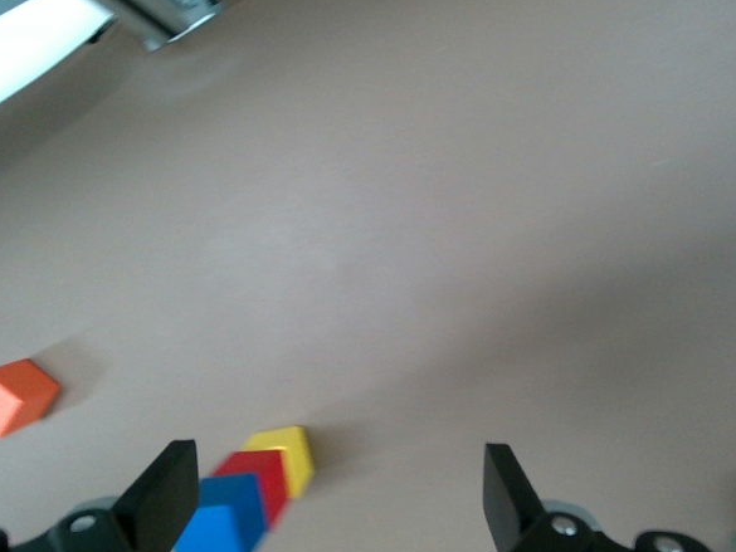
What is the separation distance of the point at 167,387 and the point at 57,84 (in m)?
0.32

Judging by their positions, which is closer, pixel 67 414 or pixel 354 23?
pixel 354 23

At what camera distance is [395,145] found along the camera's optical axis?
438 millimetres

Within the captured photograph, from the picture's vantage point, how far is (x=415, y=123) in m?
0.43

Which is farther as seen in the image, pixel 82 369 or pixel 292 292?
pixel 82 369

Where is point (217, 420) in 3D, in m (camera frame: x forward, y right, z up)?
(0.488, -0.151, -0.145)

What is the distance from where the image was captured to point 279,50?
0.45m

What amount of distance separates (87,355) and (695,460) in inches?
23.25

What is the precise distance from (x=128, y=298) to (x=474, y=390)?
0.35m

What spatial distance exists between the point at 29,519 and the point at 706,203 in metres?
0.74

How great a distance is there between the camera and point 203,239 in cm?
47.3

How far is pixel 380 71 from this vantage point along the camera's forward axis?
434 mm

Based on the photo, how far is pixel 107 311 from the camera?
495 millimetres

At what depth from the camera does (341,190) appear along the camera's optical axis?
44.9 centimetres

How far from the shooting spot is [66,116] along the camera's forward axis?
48.3cm

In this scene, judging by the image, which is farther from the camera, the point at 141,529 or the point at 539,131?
the point at 539,131

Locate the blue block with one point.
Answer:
(219, 523)

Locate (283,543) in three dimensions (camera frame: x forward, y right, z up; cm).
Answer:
(48.9, -8.5, -27.1)
